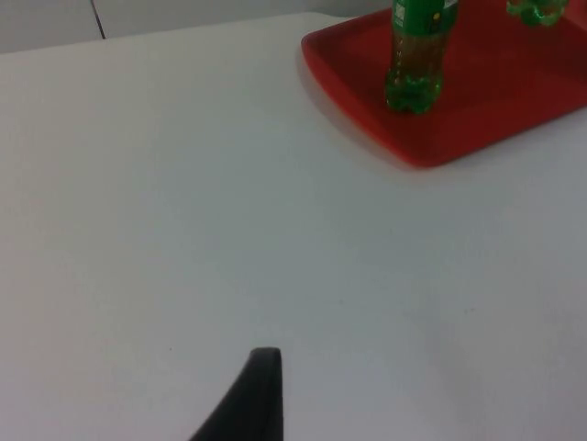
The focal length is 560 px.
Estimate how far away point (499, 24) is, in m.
0.716
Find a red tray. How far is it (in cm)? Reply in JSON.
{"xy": [515, 75], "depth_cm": 64.8}
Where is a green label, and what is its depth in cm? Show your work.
Position in the image: (418, 17)
Edge pixels: (393, 17), (455, 17)
Span in the image = 455 - 393 = 62 px
True span ≈ 5.8 cm
Depth = focal length × true span / span in the image = 560 × 5.8 / 62 = 52.4 cm
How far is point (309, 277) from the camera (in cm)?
48.1
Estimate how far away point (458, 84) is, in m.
0.641
